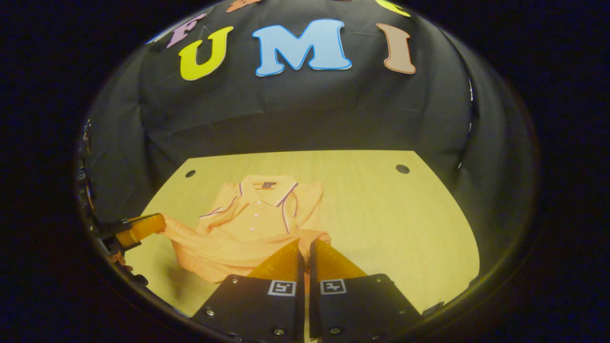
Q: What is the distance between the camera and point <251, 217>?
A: Around 337 millimeters.
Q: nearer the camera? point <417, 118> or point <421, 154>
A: Point <417, 118>.
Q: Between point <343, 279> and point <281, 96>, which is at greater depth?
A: Point <281, 96>.
